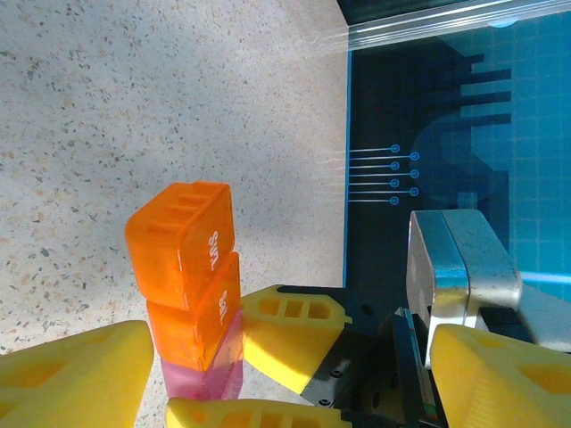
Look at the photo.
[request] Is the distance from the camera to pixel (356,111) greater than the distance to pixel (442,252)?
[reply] Yes.
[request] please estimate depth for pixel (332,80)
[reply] 61.7 cm.
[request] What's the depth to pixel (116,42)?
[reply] 20.8 cm.
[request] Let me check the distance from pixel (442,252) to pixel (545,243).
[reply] 65.4 cm.
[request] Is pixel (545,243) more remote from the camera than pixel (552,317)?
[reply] Yes.
